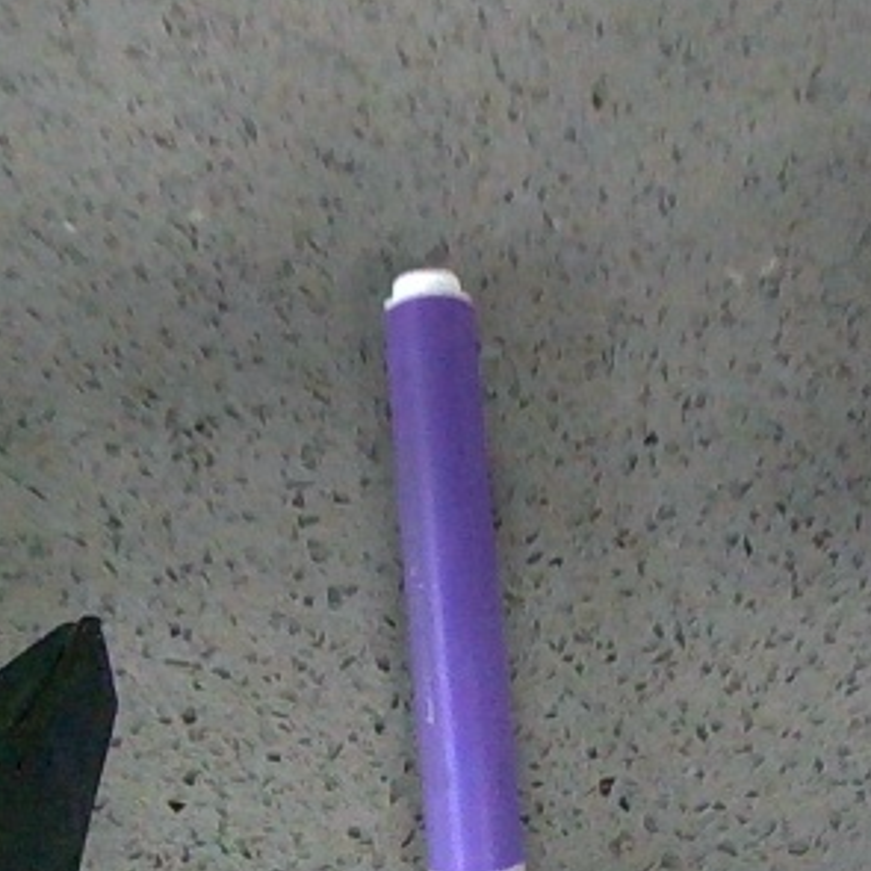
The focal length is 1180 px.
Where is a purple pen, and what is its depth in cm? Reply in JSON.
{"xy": [453, 591], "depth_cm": 18.6}
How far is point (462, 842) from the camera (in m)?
0.179
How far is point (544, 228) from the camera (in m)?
0.209
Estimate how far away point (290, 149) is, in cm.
20.5
